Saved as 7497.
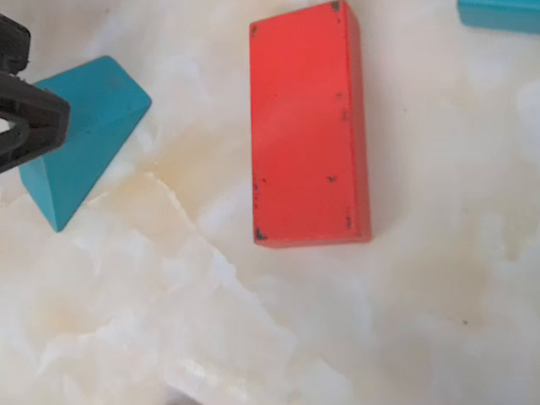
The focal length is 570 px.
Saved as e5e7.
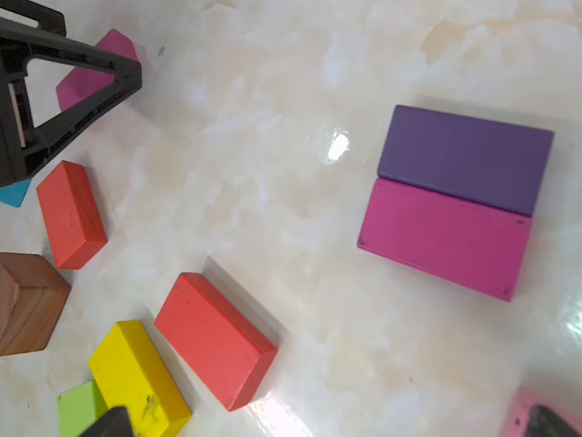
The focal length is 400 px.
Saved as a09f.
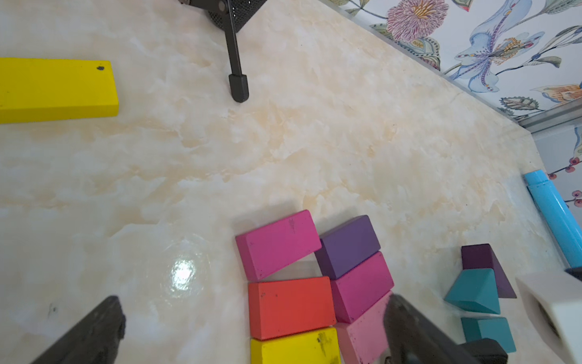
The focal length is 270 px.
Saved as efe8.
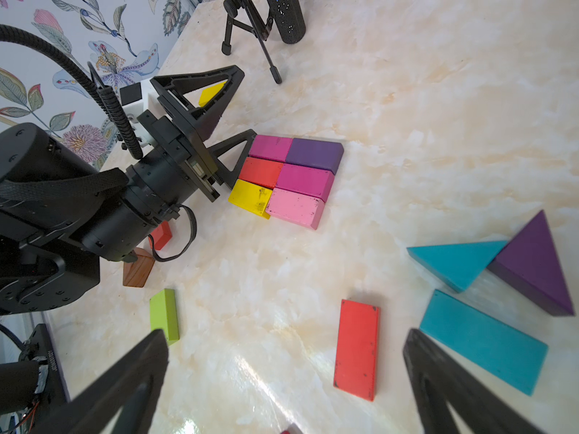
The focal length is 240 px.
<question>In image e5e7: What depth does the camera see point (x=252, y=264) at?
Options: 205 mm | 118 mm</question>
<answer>205 mm</answer>
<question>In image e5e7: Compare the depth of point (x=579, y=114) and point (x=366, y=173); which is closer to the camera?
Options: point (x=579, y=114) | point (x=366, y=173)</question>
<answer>point (x=579, y=114)</answer>
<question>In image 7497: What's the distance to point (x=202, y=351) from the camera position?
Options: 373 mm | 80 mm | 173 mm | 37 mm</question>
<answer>173 mm</answer>
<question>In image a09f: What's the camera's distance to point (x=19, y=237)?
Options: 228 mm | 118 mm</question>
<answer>118 mm</answer>
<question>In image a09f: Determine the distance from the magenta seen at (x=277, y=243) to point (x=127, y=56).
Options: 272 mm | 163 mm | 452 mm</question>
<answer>163 mm</answer>
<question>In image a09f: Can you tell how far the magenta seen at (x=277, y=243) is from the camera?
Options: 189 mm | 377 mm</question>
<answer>189 mm</answer>
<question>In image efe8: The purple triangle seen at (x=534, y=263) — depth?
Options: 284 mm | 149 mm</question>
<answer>149 mm</answer>
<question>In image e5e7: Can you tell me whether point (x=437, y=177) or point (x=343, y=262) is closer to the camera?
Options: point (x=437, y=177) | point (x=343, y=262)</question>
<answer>point (x=437, y=177)</answer>
